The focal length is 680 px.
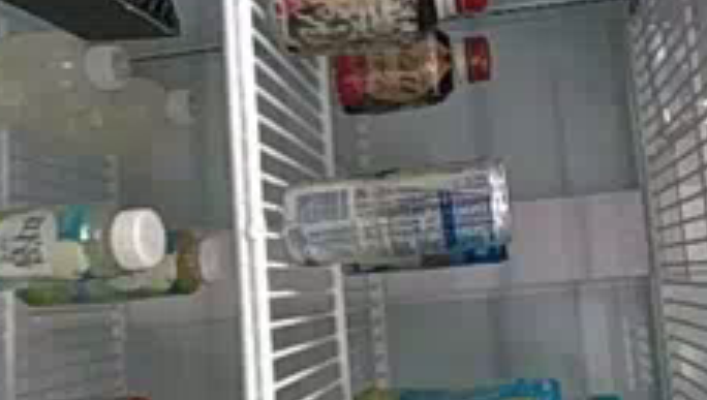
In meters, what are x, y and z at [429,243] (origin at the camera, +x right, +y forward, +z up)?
(0.045, 0.388, -0.025)

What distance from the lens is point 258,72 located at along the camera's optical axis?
456 millimetres

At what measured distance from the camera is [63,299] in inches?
23.46

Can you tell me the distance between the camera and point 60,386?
0.667 meters

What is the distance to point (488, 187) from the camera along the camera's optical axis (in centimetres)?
37.8

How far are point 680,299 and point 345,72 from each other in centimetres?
36.6

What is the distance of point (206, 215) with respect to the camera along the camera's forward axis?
745 millimetres

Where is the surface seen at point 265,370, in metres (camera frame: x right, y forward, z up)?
(-0.045, 0.351, -0.088)

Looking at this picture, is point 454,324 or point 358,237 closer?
point 358,237

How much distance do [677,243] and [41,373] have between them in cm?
58.6

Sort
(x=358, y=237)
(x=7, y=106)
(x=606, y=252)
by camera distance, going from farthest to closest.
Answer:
(x=606, y=252) → (x=7, y=106) → (x=358, y=237)

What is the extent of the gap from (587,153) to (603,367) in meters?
0.216

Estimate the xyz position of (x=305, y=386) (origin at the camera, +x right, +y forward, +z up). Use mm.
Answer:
(-33, 483, -134)

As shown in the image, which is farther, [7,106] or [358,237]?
[7,106]

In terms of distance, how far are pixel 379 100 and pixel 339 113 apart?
4.51 inches

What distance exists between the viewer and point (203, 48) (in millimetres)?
726

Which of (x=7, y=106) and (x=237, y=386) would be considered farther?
(x=237, y=386)

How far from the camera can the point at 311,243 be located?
0.399 meters

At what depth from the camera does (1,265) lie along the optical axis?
457 millimetres

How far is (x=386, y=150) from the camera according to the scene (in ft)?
2.339

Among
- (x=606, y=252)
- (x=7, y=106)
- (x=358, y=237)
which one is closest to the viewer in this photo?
(x=358, y=237)

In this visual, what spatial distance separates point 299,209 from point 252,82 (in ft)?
0.255

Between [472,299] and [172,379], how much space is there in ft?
1.081
